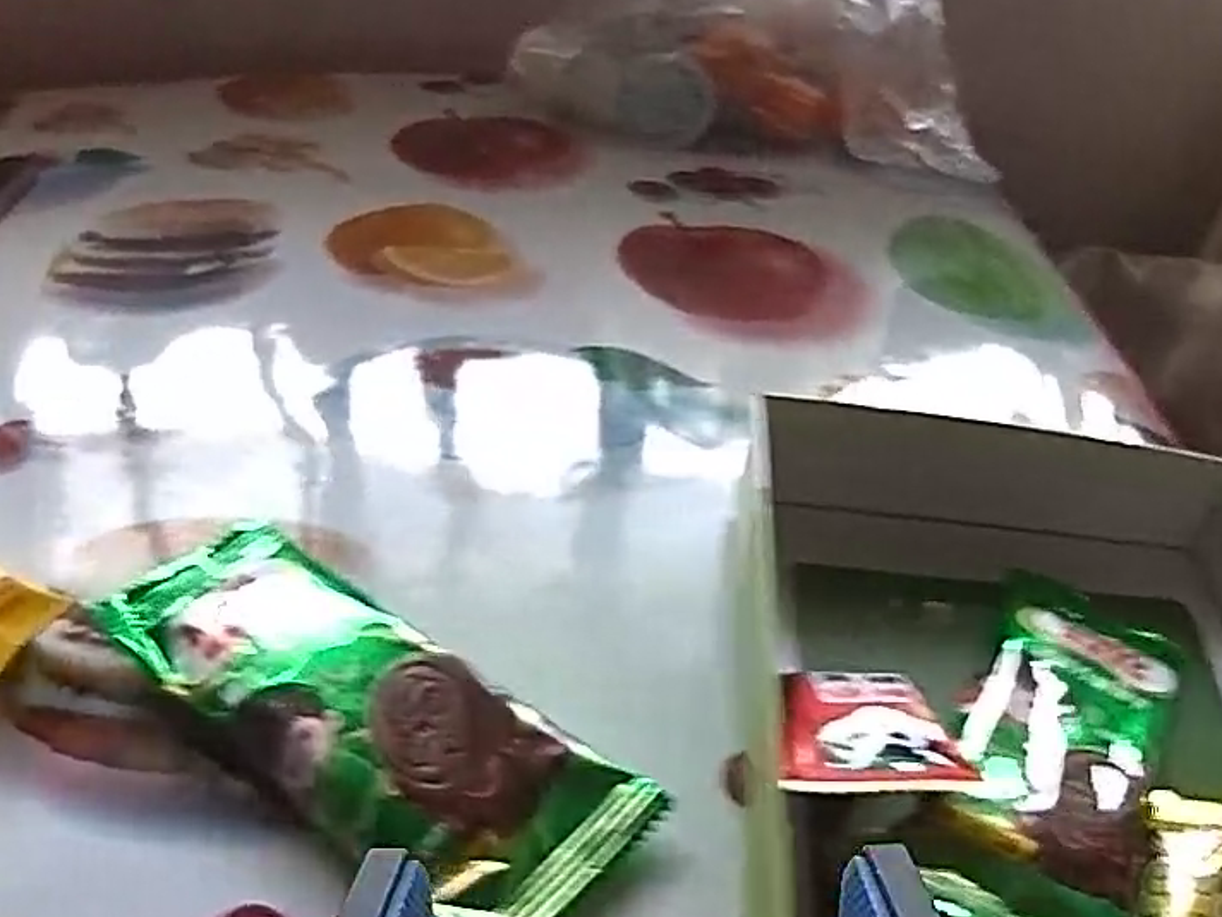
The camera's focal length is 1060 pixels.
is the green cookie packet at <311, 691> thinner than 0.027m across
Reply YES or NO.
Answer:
NO
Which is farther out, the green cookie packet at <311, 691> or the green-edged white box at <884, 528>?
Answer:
green-edged white box
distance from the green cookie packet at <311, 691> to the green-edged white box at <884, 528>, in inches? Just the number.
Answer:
6.2
